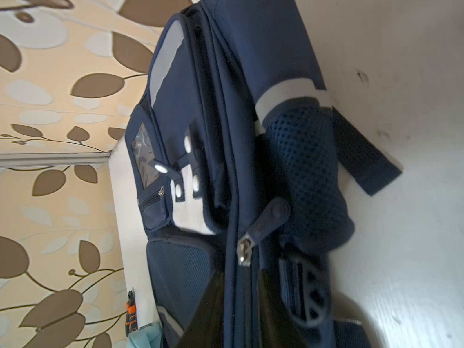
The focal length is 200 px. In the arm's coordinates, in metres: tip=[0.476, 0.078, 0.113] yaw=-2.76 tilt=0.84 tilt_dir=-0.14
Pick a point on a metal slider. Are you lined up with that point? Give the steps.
Metal slider: pixel (243, 251)
Spot straight below the gripper: (270, 261)
Gap right in the picture ~ -0.011 m
Gap up in the picture ~ 0.005 m
Picture right, in the arm's axes = (cos(yaw), sin(yaw)) = (cos(-2.76), sin(-2.76)) = (-0.928, -0.372)
Picture up, in the arm's axes = (-sin(yaw), cos(yaw)) = (0.372, -0.928)
Move = gap right * picture right + gap up * picture up = -0.011 * (-0.928, -0.372) + 0.005 * (0.372, -0.928) = (0.012, -0.001) m
New position = tip + move = (0.476, 0.078) + (0.012, -0.001) = (0.488, 0.077) m
Length of the move = sqrt(0.012**2 + (-0.001)**2) = 0.012 m
Lined up (within 0.02 m)? 0.012 < 0.02, so yes
